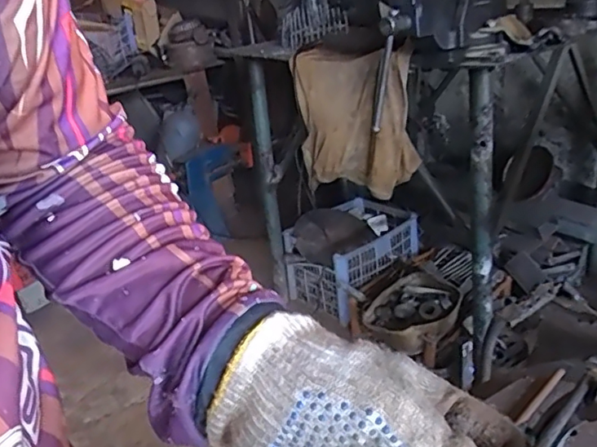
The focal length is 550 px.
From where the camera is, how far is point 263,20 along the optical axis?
234.6 centimetres

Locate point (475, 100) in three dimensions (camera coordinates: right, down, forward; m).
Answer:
(0.385, -0.266, 1.205)

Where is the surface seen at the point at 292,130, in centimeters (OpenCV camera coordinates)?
(-2.2, -34.1, 202.5)

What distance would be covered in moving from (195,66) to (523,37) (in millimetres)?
1702

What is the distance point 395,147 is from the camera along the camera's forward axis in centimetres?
132.2

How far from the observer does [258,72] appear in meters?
1.714

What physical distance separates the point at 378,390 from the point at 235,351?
7.1cm

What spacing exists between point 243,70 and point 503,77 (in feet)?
3.782

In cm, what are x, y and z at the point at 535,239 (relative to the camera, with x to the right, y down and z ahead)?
(78.1, 5.2, 183.0)

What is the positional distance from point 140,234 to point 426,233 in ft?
6.168

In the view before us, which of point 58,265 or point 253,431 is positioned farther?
point 58,265

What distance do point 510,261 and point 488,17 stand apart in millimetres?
963

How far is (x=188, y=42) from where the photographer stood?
2519 mm

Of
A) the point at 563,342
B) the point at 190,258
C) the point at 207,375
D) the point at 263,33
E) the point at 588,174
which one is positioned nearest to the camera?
the point at 207,375

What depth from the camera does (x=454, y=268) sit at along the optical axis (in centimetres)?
189.6

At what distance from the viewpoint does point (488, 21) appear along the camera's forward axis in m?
1.149

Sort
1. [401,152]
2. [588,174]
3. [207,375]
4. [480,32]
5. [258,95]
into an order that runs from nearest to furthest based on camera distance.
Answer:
[207,375] < [480,32] < [401,152] < [258,95] < [588,174]

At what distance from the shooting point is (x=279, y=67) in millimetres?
2036

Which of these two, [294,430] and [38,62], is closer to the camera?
[294,430]

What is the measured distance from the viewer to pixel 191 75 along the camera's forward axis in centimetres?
256.3

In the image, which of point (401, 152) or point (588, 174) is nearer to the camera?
point (401, 152)

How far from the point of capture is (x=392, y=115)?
1285 mm

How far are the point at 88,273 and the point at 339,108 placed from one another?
3.821 ft
